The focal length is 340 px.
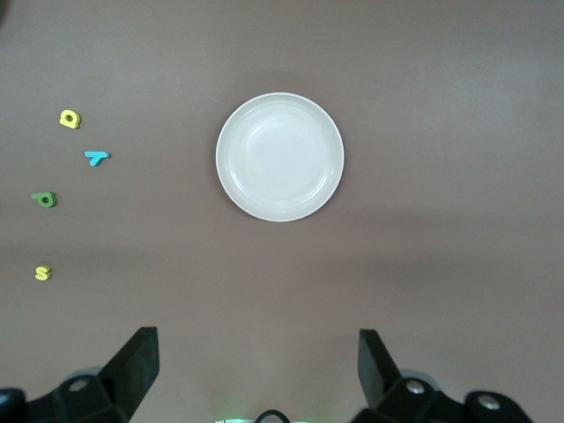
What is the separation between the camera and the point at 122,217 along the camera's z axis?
0.567 m

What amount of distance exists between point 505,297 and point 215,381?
558 millimetres

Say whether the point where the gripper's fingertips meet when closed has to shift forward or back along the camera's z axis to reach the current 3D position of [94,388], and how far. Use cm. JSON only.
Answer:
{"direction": "back", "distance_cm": 5.7}

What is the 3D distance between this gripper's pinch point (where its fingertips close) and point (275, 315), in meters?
0.467

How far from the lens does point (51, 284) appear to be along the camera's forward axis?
59.2cm

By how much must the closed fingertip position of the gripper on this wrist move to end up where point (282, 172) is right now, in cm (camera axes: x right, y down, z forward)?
(0.8, -12.5, 38.8)

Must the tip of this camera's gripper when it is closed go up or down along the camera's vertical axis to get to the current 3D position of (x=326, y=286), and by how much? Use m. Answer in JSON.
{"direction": "down", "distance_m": 0.071}

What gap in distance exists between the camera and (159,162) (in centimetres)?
54.8

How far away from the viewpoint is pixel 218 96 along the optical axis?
0.526 meters

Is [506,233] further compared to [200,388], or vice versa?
[200,388]

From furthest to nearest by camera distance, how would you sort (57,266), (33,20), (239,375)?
(239,375), (57,266), (33,20)

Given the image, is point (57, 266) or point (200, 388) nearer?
point (57, 266)

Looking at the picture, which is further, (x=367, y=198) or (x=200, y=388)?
(x=200, y=388)

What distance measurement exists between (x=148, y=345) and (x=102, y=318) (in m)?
0.560

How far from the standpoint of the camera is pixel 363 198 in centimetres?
56.8

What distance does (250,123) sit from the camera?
1.740 feet

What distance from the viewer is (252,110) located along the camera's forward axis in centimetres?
52.1

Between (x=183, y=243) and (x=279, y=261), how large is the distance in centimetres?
16.7

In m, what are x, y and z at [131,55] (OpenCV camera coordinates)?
(-0.230, -0.236, 0.510)

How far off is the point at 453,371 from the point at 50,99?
2.770ft

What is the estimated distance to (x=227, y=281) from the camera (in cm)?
59.8

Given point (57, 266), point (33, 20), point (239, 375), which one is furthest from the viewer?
point (239, 375)

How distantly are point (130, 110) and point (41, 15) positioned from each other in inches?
6.93

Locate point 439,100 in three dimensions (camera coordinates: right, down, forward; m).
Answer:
(0.245, -0.178, 0.535)

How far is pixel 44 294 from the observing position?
596 mm

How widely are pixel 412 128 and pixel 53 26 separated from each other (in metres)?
0.565

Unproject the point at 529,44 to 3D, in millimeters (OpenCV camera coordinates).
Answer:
(376, -259, 520)
